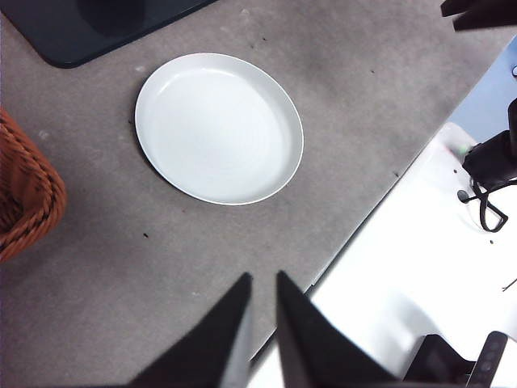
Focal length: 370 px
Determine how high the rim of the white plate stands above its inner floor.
around 1.3 centimetres

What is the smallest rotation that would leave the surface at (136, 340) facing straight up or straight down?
around 0°

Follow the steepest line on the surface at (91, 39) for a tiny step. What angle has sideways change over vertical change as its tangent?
around 89°

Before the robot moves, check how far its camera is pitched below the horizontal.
around 62°

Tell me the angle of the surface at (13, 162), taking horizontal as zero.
around 67°

